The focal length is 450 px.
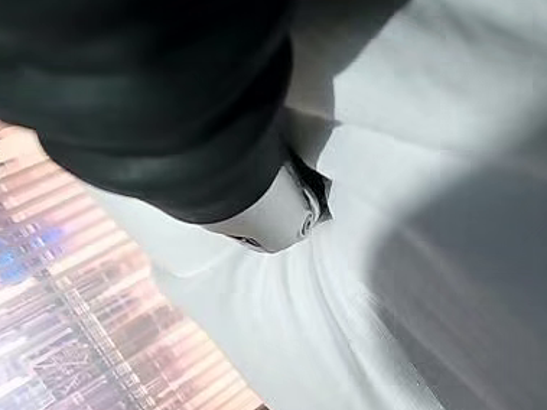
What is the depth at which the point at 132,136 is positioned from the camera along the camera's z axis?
76 millimetres

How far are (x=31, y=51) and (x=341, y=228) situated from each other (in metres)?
0.060

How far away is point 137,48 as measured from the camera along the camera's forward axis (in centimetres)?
6.5

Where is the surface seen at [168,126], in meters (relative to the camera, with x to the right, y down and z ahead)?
(-0.016, -0.012, 0.075)

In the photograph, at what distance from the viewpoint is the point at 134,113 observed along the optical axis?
7.2 cm

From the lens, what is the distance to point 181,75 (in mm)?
70

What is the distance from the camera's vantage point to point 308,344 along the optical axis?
0.402 ft

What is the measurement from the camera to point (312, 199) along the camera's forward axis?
0.101 m

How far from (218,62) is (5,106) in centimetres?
3.2

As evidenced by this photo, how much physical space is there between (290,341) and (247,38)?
0.084 m

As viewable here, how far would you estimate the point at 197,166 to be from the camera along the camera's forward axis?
0.265ft

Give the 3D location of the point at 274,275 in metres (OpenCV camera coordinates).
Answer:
(0.001, 0.019, 0.128)

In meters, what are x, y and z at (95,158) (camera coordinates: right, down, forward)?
(-0.030, -0.008, 0.085)

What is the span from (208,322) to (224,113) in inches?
3.62

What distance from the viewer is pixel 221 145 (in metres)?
0.080

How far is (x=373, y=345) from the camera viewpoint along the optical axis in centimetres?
11.1
